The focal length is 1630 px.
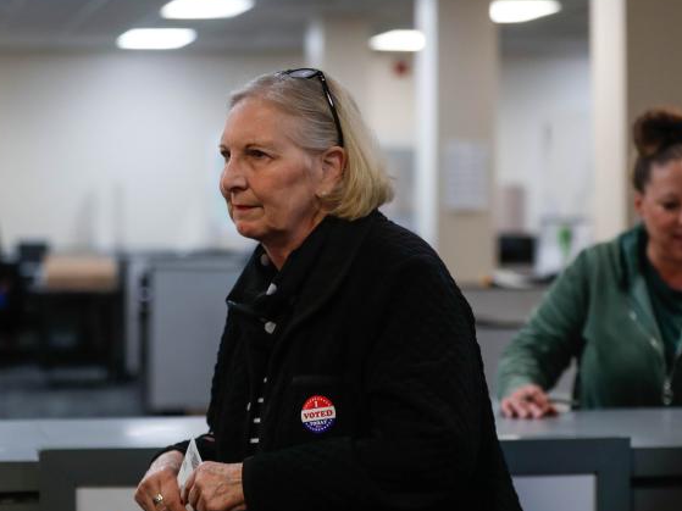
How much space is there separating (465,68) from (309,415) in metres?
9.32

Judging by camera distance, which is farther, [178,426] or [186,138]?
[186,138]

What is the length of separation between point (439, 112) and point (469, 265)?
1098 mm

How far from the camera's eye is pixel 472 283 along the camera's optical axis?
9.70 meters

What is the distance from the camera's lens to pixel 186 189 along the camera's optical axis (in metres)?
17.1

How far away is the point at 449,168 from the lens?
11242 millimetres

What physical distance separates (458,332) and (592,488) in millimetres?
1091

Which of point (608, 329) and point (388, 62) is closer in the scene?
point (608, 329)

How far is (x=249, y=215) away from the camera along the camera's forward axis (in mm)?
2156

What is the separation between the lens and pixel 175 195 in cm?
1716

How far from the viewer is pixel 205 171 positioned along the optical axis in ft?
56.1

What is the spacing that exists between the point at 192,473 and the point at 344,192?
0.42m

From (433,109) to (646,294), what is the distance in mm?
7686

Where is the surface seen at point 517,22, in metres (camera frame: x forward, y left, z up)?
(14.63, -1.59, 2.10)

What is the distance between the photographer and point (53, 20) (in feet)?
46.6

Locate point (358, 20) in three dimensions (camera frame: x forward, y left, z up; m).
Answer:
(13.80, -0.15, 2.00)

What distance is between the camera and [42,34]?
15.5 metres

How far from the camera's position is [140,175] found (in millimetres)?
17043

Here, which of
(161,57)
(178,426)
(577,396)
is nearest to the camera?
(178,426)

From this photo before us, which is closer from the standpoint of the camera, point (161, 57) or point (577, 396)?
point (577, 396)

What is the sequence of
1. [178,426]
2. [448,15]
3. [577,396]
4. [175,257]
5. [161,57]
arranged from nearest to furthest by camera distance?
[178,426]
[577,396]
[448,15]
[175,257]
[161,57]

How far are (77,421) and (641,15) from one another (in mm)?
5438

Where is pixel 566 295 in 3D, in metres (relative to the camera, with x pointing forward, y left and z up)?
(3.72, -0.52, -0.09)
